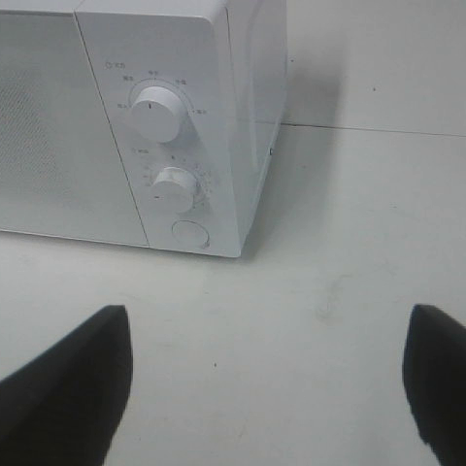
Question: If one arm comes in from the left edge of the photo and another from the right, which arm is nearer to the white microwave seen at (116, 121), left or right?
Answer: left

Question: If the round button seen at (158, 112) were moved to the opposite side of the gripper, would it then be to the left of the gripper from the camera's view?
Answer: no

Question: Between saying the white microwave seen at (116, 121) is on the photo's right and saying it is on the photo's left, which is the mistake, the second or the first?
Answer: the first

